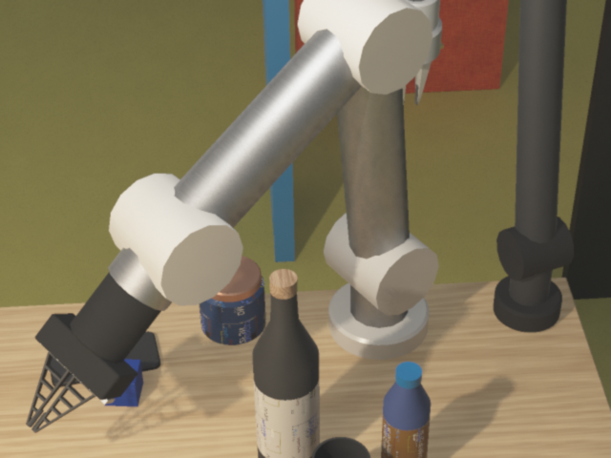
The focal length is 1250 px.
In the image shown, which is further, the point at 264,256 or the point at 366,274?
the point at 264,256

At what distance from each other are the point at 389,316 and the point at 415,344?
0.188 ft

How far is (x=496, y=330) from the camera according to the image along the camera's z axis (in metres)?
1.708

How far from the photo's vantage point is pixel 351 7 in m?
1.353

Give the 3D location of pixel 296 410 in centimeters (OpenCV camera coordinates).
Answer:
(-1.0, 20.7, 142.4)

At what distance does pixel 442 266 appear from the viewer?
9.632 ft

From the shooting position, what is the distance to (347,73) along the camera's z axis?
1.360 metres

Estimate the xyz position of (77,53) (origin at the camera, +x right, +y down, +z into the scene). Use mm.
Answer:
(-671, -516, 3688)

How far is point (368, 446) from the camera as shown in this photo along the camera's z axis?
1.553m

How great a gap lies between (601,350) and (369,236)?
1.311 m

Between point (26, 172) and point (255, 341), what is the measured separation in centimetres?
170.3

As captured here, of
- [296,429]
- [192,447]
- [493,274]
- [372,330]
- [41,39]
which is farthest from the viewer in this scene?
[41,39]

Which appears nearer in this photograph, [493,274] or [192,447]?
[192,447]

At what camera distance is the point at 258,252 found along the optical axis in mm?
2984

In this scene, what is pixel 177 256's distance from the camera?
1.307m

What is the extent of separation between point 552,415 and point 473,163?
5.617ft

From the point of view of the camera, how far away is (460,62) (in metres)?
3.447
